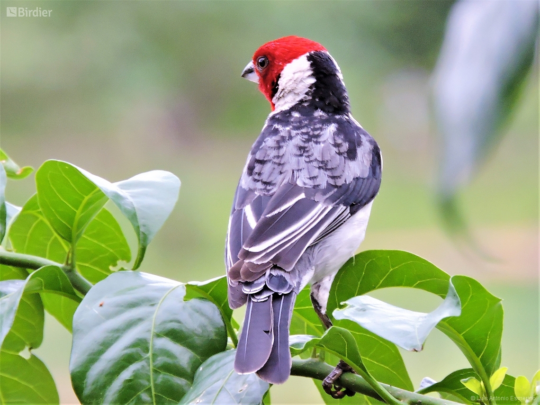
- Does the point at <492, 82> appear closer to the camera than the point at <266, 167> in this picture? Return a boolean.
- True
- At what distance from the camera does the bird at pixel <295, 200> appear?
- Roughly 41.8 cm
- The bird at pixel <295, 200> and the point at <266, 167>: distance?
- Roughly 3.4 cm
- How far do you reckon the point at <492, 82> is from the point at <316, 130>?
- Roughly 22.4 cm
